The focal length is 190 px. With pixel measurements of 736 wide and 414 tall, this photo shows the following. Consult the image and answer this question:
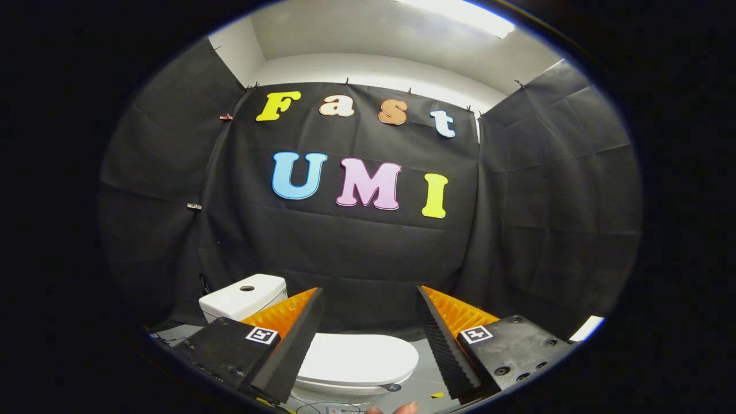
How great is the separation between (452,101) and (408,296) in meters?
1.764

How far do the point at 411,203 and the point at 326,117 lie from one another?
82.4cm

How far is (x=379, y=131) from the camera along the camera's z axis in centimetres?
108.3

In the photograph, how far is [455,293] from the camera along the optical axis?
103.8 cm

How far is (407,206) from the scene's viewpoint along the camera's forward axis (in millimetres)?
1028

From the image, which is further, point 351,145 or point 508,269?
point 351,145

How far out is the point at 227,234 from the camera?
0.841 metres

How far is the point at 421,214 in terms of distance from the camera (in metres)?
1.039

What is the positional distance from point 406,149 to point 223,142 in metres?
1.240

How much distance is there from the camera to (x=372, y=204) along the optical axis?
991 millimetres

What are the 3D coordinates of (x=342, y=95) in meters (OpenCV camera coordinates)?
(-0.221, -0.980, 1.082)

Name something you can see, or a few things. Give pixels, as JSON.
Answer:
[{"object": "grey floor", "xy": [422, 382]}, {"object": "white tank", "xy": [244, 298]}]

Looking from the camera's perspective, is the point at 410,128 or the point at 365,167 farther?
the point at 410,128

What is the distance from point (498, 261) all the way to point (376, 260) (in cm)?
68.2

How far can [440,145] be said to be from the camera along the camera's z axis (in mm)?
1145

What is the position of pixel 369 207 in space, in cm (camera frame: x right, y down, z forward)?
(-2.3, -4.3, 98.4)

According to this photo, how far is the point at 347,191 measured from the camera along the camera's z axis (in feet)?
3.190

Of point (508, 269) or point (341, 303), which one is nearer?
point (508, 269)
